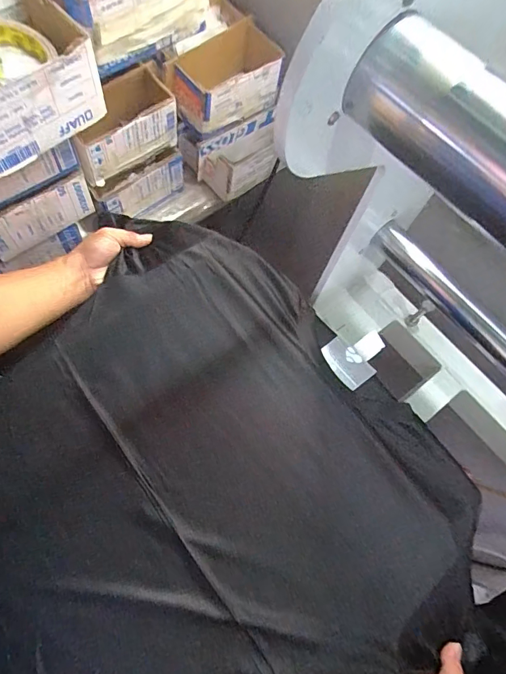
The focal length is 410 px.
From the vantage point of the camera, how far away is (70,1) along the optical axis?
1.339 ft

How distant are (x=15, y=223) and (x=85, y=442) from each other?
30.2 centimetres

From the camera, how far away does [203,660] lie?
1.124ft

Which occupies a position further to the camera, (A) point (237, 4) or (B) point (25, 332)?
(A) point (237, 4)

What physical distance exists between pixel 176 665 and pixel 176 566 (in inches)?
3.16

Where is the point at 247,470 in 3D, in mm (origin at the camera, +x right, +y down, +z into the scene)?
(-8, 144, 425)

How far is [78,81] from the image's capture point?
40.1 centimetres

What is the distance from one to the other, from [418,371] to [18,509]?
57.4 centimetres

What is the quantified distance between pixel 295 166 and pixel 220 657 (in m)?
0.404

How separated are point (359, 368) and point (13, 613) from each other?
441 mm

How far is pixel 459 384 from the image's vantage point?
0.627m

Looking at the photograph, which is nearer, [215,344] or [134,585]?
[134,585]

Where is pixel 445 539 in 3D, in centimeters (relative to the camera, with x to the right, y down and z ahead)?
(19.4, 21.0, 42.7)

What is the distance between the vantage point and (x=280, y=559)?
393 mm

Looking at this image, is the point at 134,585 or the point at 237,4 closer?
the point at 134,585

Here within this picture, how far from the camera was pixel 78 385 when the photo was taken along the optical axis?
429mm

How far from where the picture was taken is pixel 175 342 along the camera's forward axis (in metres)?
0.456

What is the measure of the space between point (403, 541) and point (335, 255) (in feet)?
1.033

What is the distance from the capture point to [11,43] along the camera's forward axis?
0.411 m

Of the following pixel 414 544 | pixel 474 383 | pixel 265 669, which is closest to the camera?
pixel 265 669

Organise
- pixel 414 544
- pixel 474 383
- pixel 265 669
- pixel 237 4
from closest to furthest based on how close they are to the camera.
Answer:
pixel 265 669
pixel 414 544
pixel 474 383
pixel 237 4

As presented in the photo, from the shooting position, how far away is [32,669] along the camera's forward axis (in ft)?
1.061

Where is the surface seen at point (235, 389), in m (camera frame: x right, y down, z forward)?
(-0.022, 0.061, 0.452)
